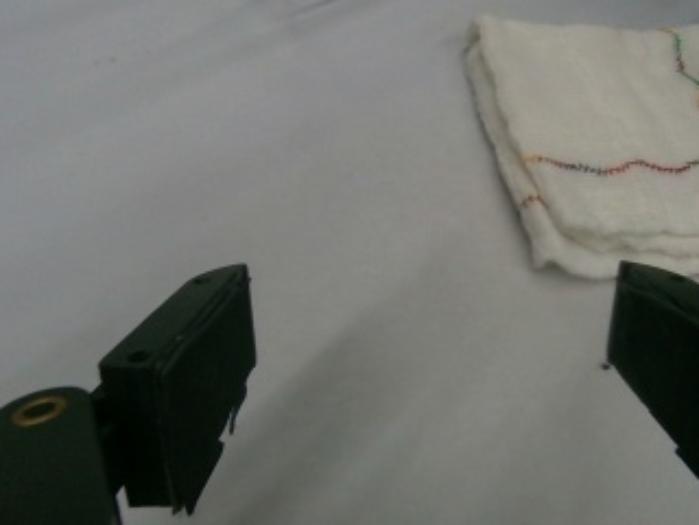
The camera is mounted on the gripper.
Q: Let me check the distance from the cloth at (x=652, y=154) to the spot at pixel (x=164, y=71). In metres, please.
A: 0.208 metres
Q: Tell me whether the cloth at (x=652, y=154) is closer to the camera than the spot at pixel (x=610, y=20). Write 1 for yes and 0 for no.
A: 1
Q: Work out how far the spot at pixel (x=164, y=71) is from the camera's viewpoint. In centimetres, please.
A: 20.7 centimetres
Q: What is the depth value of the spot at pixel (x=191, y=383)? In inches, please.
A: 2.9 inches
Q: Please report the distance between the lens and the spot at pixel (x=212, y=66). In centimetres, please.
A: 21.1 centimetres
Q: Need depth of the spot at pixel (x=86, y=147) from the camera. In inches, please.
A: 7.1 inches
